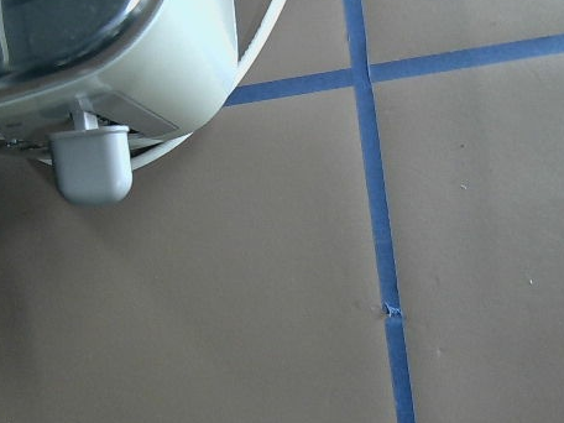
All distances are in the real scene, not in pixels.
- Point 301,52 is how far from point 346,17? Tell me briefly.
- Around 3.1 centimetres, point to point.
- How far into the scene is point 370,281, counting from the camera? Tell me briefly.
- 32.8 centimetres.
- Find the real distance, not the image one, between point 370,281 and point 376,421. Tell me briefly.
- They're about 8.1 centimetres apart.
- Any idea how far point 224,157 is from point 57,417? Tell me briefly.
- Approximately 18.6 centimetres.
